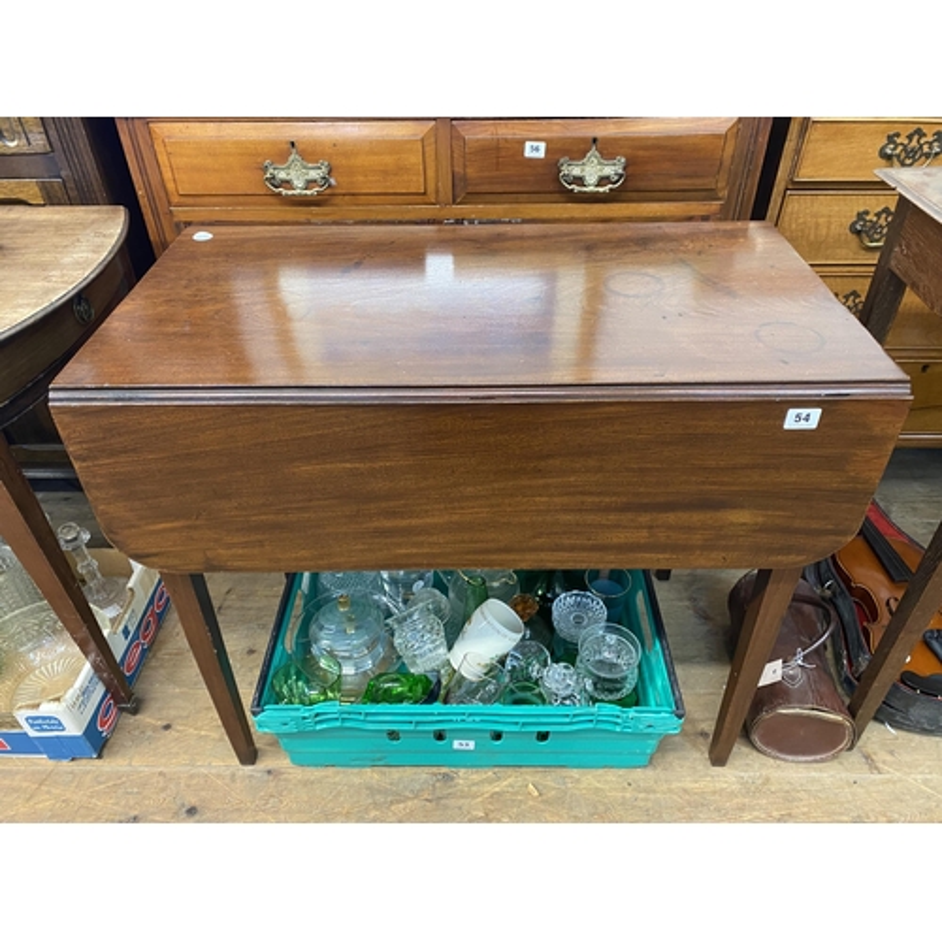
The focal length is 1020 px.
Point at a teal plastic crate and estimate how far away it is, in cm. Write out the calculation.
Location: (481, 722)
Edges: (255, 722), (681, 707)
Span in pixels = √((681 − 255)² + (722 − 707)²) = 426 px
True span ≈ 58.0 cm
Depth = focal length × true span / span in pixels = 1020 × 58.0 / 426 = 138.9 cm
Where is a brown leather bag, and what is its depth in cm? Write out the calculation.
Location: (801, 686)
Edges: (754, 573), (811, 762)
Span in pixels = √((811 − 754)² + (762 − 573)²) = 197 px
True span ≈ 27.5 cm
Depth = focal length × true span / span in pixels = 1020 × 27.5 / 197 = 142.4 cm
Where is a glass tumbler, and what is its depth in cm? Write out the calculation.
Location: (609, 662)
Edges: (607, 624), (611, 699)
Span in pixels = √((611 − 607)² + (699 − 624)²) = 75 px
True span ≈ 10.4 cm
Depth = focal length × true span / span in pixels = 1020 × 10.4 / 75 = 141.4 cm
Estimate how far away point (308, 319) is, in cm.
116.4
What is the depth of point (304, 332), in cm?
114.0
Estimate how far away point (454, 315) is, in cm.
117.0
